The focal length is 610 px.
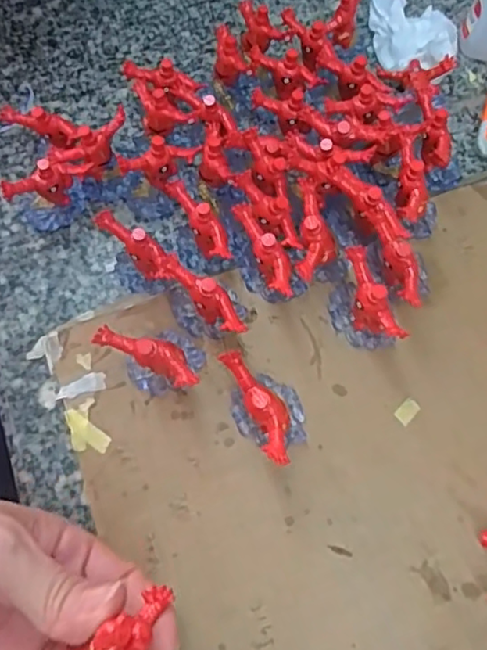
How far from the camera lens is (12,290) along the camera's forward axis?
34.1cm

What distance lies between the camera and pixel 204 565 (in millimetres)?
299

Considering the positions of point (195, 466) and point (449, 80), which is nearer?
point (195, 466)

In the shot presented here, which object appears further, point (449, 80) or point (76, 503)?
point (449, 80)

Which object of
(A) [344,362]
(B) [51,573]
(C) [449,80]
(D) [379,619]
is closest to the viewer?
(B) [51,573]

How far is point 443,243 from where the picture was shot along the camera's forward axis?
35.3 cm

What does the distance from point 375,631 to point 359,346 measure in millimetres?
122

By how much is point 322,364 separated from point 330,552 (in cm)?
8.4

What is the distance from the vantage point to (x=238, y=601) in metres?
0.29

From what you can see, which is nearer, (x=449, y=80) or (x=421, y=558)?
(x=421, y=558)

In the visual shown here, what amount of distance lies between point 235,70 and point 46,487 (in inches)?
10.00

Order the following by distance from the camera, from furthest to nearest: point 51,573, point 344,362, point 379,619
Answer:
point 344,362
point 379,619
point 51,573

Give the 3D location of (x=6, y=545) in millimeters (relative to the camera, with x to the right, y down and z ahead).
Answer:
(-87, 78, 239)

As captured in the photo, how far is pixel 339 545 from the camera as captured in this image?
30.2cm

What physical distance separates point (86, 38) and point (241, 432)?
0.29m

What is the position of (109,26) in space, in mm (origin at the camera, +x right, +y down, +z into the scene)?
(-98, -217, 410)

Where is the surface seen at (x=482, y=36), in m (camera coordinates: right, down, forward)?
(0.164, -0.197, 0.397)

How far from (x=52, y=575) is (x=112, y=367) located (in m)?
0.11

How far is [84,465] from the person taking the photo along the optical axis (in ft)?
1.02

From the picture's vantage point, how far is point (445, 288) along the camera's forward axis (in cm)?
34.6

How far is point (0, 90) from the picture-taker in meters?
0.39

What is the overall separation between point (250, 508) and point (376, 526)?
0.06 meters

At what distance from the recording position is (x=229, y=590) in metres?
0.30
